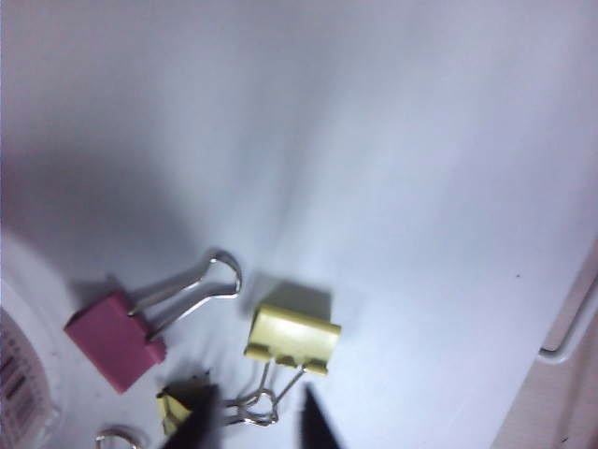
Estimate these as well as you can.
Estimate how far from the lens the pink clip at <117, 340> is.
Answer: Approximately 4.9 inches.
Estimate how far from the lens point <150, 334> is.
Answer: Approximately 5.1 inches.
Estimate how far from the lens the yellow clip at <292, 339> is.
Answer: Approximately 5.0 inches.
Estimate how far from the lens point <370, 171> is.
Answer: Approximately 5.0 inches.
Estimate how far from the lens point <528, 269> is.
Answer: Approximately 5.6 inches.
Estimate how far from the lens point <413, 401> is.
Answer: Approximately 6.1 inches.
